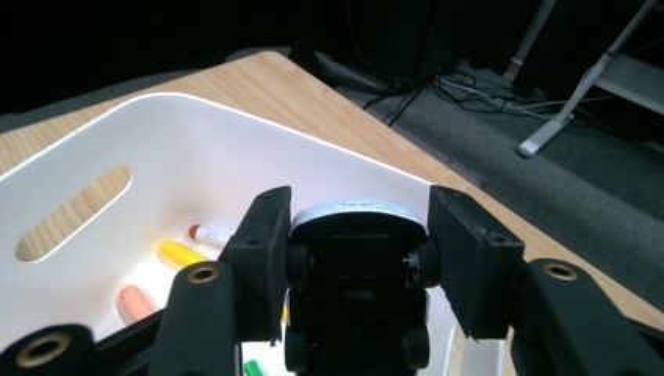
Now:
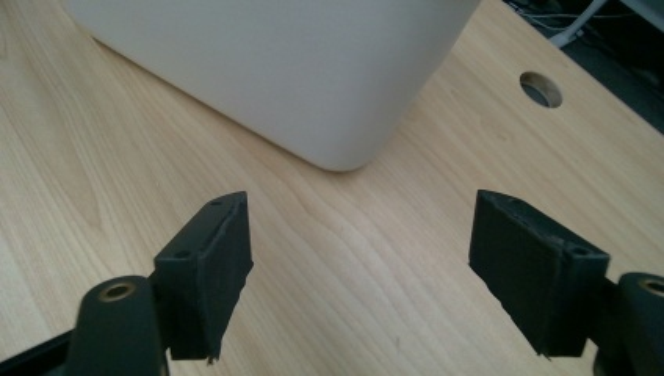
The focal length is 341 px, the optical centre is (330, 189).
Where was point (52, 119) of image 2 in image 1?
out of view
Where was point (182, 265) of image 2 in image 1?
on the gripper
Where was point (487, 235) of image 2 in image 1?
on the gripper
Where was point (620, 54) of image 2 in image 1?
[617, 129]
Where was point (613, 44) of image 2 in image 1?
[606, 121]
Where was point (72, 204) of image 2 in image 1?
out of view
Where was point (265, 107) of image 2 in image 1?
out of view
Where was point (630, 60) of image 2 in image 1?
[629, 134]
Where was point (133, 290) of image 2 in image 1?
on the gripper
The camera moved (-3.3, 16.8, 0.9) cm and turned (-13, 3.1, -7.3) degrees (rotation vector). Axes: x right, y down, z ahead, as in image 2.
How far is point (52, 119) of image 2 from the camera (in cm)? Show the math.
In image 1: out of view, so can't triangulate
Depth by eye ~ 21.5 cm
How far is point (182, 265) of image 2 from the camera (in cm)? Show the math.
In image 1: it moves with the camera, so can't triangulate
Depth by eye ~ 6.4 cm
